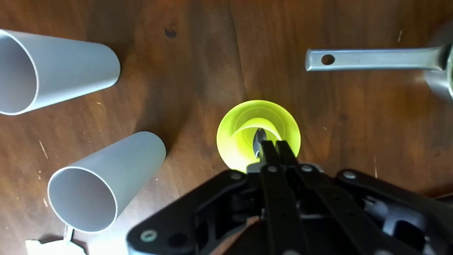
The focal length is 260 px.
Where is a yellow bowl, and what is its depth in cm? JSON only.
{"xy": [285, 122], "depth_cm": 37.0}
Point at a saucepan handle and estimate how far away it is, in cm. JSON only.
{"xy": [375, 60], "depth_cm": 27.6}
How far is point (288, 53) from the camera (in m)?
0.376
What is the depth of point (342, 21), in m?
0.354
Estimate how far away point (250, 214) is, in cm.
12.6
